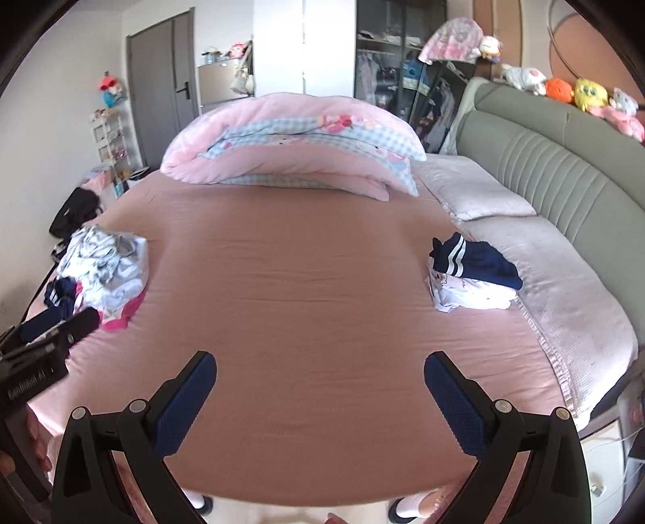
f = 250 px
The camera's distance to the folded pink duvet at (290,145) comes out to 0.71m.
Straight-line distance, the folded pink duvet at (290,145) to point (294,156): 0.04m.
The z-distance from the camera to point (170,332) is 0.41m.
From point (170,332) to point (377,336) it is 0.39m.
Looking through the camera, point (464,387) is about 0.08m away.
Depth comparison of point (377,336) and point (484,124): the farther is point (484,124).
